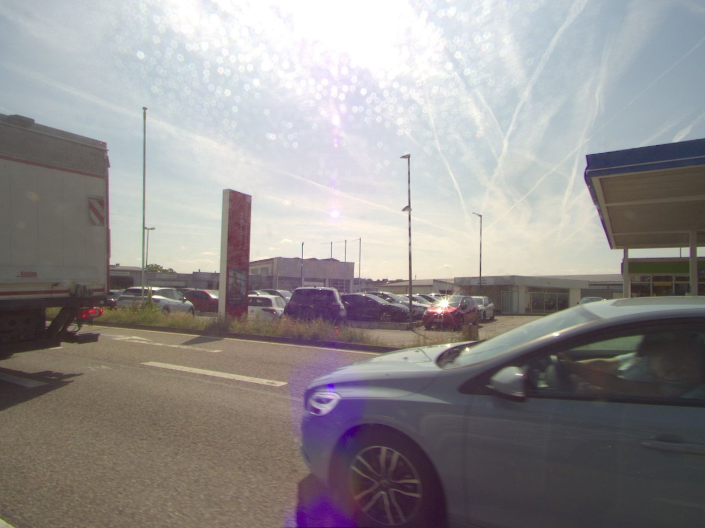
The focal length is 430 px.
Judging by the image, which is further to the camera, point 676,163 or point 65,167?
point 676,163

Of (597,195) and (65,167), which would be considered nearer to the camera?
(65,167)

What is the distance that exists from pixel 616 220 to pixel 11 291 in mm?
22922

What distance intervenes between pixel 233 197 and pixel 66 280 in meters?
7.74

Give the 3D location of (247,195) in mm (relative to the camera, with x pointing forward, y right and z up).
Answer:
(14274, -3519, 2190)

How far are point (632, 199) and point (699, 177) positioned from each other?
298 centimetres

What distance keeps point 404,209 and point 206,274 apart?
47264mm

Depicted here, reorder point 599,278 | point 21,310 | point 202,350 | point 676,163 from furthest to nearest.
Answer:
point 599,278, point 676,163, point 202,350, point 21,310

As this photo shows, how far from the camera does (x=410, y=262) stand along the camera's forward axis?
21.2m

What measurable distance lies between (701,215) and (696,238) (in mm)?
4507

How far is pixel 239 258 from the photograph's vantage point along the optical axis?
1388cm

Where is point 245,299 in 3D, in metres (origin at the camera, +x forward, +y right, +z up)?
(14.09, -3.57, -1.13)

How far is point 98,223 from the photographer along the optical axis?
6.93 m

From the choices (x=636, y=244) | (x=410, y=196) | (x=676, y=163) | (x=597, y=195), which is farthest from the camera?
(x=636, y=244)

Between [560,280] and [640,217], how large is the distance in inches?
945

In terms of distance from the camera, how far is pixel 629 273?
1164 inches

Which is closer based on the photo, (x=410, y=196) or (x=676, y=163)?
(x=676, y=163)

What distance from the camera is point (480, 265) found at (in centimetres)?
3672

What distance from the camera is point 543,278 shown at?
41367 millimetres

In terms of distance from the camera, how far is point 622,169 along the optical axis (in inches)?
518

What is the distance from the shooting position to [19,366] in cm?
686

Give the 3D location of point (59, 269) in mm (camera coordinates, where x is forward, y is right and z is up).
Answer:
(6264, -4420, -76)

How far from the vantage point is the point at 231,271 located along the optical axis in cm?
1352
